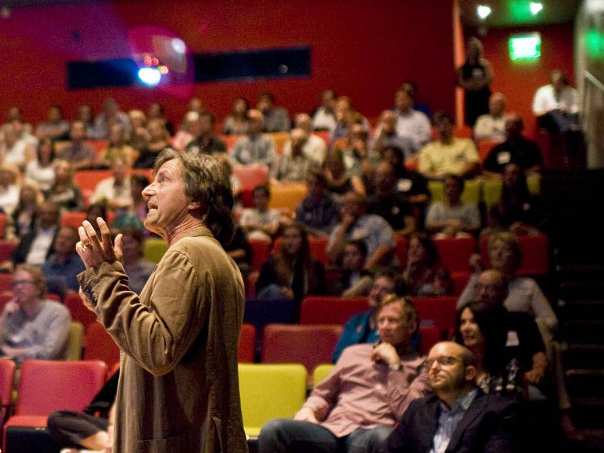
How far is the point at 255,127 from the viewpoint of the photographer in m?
8.54

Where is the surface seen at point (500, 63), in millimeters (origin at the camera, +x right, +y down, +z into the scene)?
(2638, -2167, 12123)

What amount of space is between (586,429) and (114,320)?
307 cm

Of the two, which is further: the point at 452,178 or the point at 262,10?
the point at 262,10

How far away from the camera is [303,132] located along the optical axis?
7.98 meters

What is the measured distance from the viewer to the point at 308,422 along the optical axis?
12.1ft

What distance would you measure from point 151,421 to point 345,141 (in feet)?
22.4

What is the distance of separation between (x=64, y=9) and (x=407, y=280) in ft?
24.8

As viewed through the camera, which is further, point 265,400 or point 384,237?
point 384,237

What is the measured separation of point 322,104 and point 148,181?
3.63 m

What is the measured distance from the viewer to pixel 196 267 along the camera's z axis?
186 cm

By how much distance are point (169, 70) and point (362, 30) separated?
2.40m

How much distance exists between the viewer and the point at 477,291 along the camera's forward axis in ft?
15.0

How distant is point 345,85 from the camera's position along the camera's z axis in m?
10.5

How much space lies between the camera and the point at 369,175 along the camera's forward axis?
745cm

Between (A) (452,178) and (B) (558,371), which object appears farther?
(A) (452,178)

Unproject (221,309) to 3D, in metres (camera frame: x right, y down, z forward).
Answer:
(-0.17, 0.18, 1.91)

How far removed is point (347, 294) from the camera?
17.7 ft

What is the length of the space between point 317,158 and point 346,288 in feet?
8.91

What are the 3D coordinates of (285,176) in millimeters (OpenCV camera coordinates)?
(-147, -447, 8024)

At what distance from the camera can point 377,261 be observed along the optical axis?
5.88 metres

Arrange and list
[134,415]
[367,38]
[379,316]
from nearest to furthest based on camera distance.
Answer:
[134,415]
[379,316]
[367,38]

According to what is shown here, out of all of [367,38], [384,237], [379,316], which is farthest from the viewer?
[367,38]
